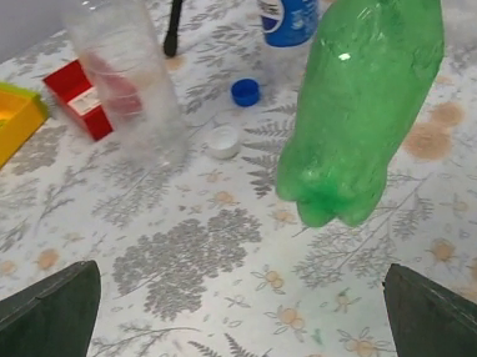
When passing the white cap at x=222, y=140 over to the green bottle at x=377, y=46, does the object travel leftward in the photo?
no
Swiping on a touchscreen showing this image from the green bottle at x=377, y=46 straight over to the white cap at x=222, y=140, would the swipe go left or right?
left
Which direction should the green bottle at x=377, y=46 be pushed, away from the camera or toward the camera, so it ends up the same distance from the lens as the white cap at x=222, y=140?
away from the camera
If the blue cap at x=245, y=90 were picked up and set down right beside the green bottle at x=377, y=46, would it have moved mostly toward the camera or away from the camera?
toward the camera
